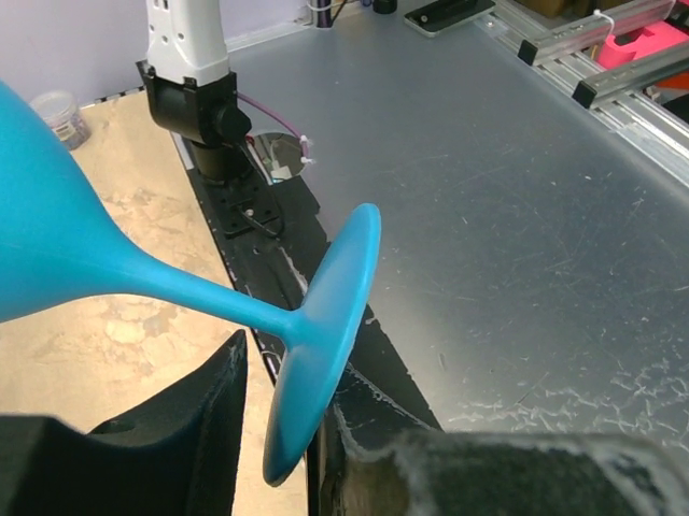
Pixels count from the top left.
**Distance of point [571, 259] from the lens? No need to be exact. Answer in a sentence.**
The depth of point [571, 259] is 19 inches.

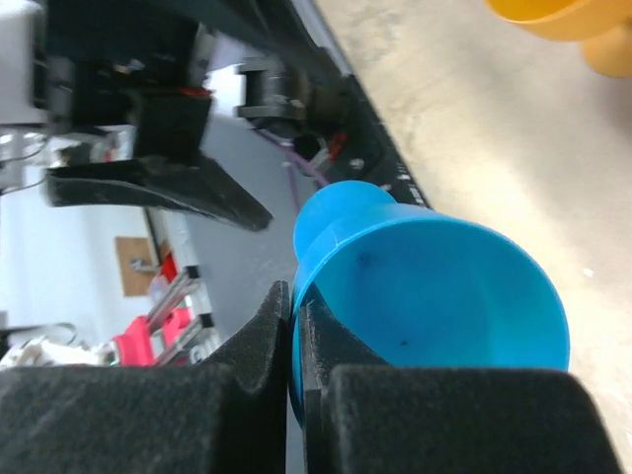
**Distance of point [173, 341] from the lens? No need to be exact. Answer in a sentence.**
The depth of point [173, 341] is 35 inches.

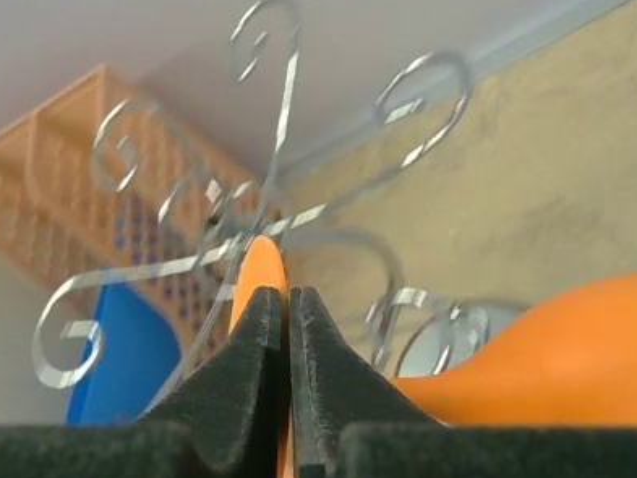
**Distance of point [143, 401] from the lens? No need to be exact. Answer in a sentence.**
The depth of point [143, 401] is 24 inches.

